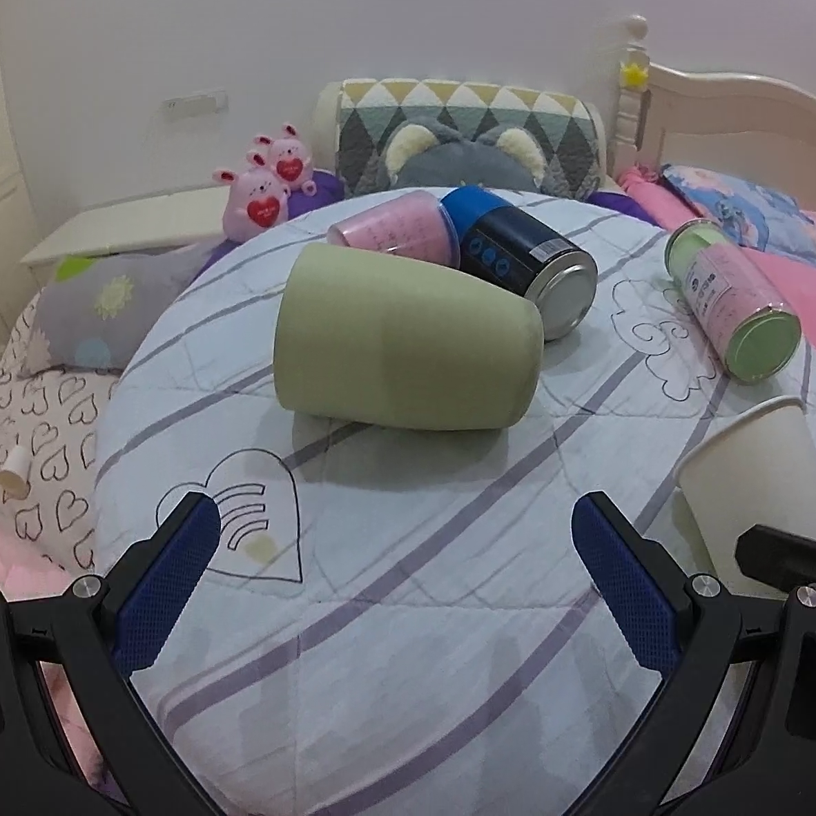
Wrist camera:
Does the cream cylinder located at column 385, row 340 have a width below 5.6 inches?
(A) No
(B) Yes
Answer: B
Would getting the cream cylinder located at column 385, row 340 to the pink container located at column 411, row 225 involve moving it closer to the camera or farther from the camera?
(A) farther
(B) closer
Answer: A
